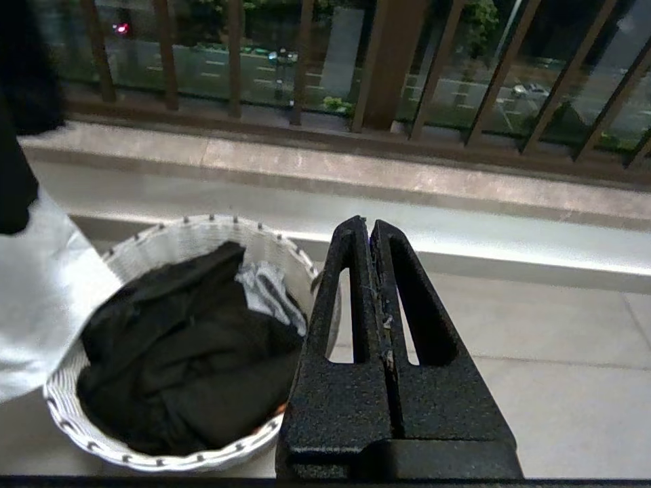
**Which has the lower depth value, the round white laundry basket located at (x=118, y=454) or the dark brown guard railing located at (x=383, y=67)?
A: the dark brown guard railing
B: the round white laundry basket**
B

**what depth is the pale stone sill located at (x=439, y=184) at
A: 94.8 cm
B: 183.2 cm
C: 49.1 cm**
A

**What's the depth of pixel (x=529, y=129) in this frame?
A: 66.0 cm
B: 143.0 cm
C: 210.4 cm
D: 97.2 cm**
D

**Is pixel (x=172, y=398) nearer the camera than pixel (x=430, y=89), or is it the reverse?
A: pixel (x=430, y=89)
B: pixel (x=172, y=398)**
B

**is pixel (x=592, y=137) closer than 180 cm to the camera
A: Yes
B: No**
A

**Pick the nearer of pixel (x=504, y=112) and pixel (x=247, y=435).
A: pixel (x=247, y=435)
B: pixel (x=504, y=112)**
A

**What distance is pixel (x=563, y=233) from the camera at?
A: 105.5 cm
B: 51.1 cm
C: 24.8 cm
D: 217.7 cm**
A

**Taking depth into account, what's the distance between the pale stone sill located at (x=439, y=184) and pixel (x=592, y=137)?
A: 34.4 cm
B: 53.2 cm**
A

